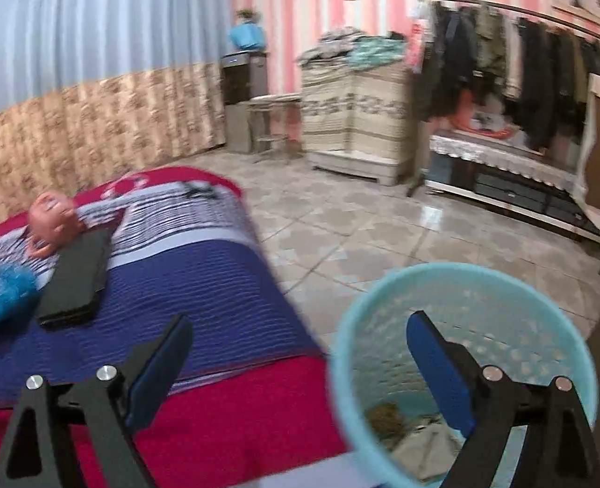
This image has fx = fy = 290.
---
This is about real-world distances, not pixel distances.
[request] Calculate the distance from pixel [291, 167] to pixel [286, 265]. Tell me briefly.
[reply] I'd say 129 centimeters.
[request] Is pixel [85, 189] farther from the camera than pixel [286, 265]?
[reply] Yes
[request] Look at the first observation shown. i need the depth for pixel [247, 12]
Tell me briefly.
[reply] The camera is 214 centimeters from pixel [247, 12].
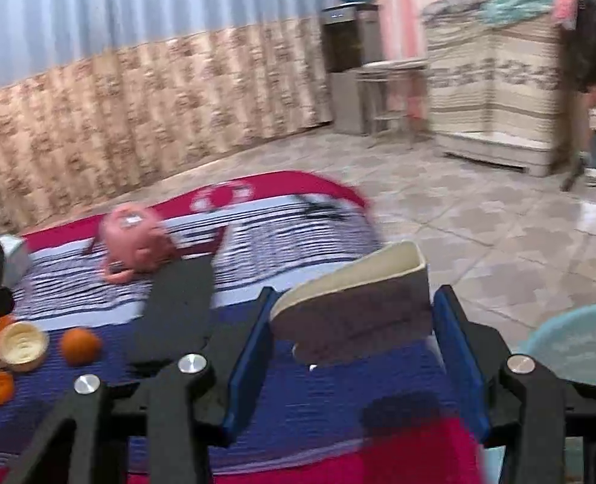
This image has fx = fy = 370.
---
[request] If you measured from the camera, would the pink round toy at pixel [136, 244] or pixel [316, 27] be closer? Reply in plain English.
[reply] The pink round toy at pixel [136, 244], by the look of it.
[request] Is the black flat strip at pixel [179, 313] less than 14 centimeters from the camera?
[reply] No
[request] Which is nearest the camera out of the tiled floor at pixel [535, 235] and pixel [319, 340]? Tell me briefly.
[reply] The closer one is pixel [319, 340].
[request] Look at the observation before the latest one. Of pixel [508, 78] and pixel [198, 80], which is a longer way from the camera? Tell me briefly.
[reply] Pixel [198, 80] is farther.
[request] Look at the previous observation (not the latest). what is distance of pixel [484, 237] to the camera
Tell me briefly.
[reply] It's 129 centimeters away.
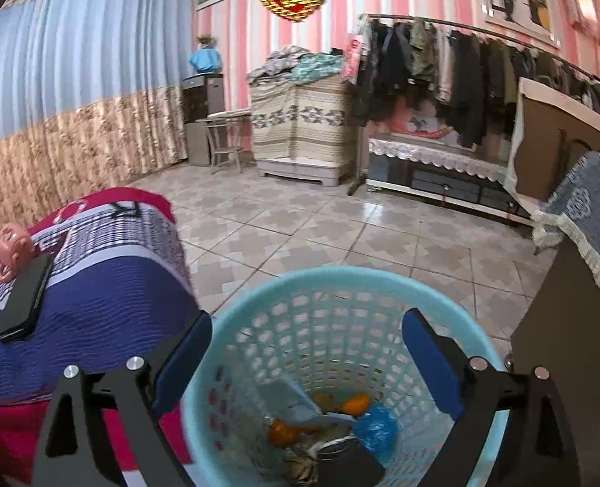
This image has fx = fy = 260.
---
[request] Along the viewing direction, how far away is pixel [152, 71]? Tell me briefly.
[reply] Looks like 191 centimeters.
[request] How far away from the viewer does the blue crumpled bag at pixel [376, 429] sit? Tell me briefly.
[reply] Roughly 26 centimeters from the viewpoint.
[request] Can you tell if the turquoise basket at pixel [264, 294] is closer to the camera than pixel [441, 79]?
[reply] Yes
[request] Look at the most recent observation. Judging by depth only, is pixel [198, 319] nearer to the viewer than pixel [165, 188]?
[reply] Yes
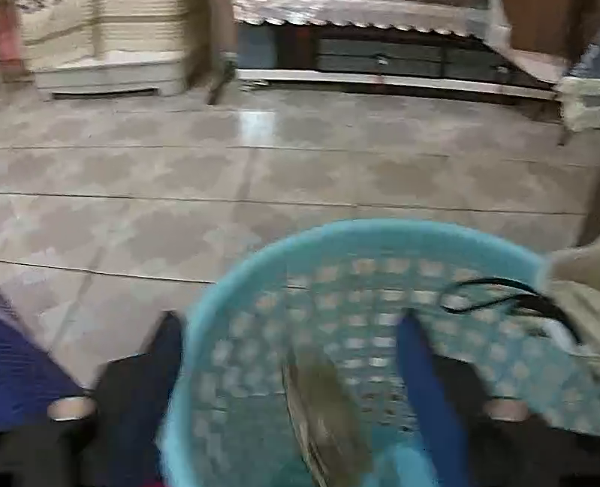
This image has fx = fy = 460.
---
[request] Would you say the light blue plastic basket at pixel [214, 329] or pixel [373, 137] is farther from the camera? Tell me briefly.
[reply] Pixel [373, 137] is the more distant one.
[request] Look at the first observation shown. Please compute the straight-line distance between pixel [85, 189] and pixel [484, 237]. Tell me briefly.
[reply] They're about 291 centimeters apart.
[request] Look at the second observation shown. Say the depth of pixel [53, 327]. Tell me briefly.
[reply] It's roughly 36 centimeters from the lens.
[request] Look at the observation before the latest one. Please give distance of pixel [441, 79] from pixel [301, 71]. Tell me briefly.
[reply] ~93 centimeters
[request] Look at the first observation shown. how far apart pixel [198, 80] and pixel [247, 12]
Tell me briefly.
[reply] About 87 centimeters apart.
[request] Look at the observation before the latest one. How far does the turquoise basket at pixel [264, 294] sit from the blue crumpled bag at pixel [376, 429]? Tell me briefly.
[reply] Around 24 centimeters, point to point.
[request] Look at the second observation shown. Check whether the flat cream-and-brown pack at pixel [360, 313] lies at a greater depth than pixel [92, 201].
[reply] No
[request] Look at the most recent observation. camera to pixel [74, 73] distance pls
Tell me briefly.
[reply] It's 169 centimeters away.
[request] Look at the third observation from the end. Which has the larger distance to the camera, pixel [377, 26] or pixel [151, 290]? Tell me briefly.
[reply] pixel [377, 26]
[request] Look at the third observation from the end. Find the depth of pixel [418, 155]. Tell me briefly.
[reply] Pixel [418, 155] sits about 216 centimeters away.
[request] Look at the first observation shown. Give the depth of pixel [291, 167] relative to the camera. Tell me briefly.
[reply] Approximately 223 centimeters.
